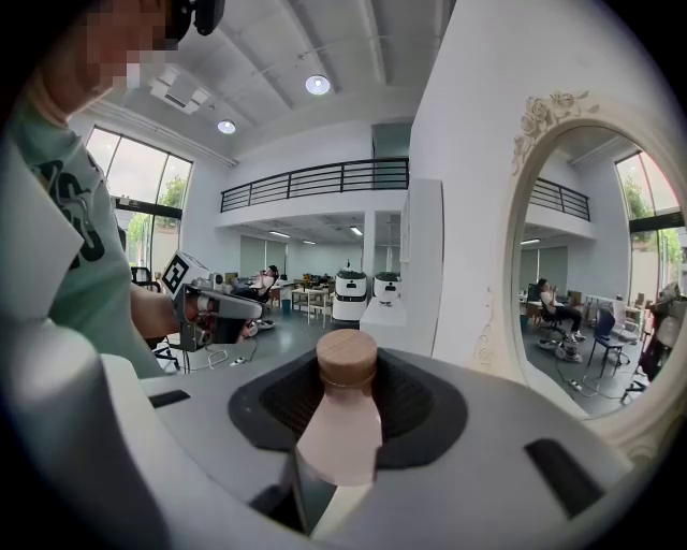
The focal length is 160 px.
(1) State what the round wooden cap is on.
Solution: The round wooden cap is on top of the pale bottle.
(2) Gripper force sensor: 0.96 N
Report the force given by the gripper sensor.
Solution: 0.96 N
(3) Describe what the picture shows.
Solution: A gripper holds a pale bottle with a wooden cap in a bright, high-ceilinged workspace, with a person in a green shirt on the left and an ornate oval mirror on the right.
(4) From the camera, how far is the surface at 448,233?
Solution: 1.012 m
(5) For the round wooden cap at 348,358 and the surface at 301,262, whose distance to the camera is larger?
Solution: the surface at 301,262
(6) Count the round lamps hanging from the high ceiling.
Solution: two round lamps
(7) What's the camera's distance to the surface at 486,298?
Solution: 0.517 m
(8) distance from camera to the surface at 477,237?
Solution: 0.613 m
